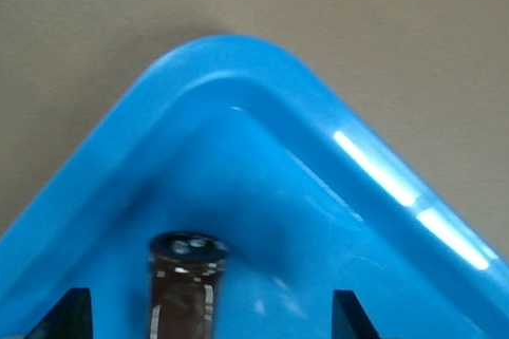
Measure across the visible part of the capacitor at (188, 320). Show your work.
Actual size ≈ 2.4 cm
Edges: (148, 317), (214, 323)
Apparent size = sqrt((214 - 148)^2 + (323 - 317)^2) = 66 px
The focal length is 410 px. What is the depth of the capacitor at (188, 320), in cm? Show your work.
Depth = focal length * actual size / apparent size = 410 * 2.4 / 66 = 14.9 cm
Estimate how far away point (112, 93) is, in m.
0.16
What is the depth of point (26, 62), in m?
0.16
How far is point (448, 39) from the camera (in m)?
0.16
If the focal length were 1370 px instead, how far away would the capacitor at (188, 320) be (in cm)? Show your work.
Depth = focal length * actual size / apparent size = 1370 * 2.4 / 66 = 49.8 cm
